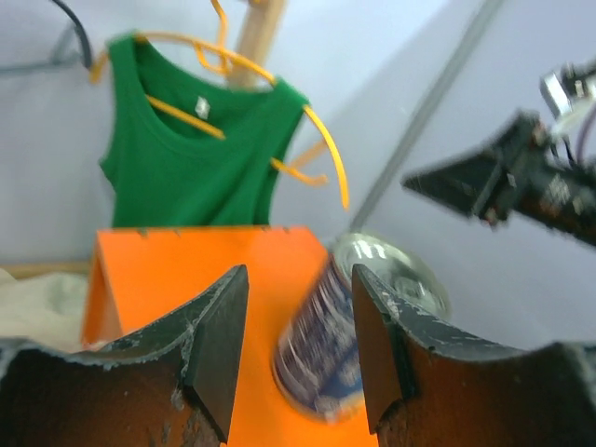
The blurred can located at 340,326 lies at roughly 21.7 cm from the camera.
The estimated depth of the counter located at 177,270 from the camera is 31.2 cm.
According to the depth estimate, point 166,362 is 6.1 cm from the camera.
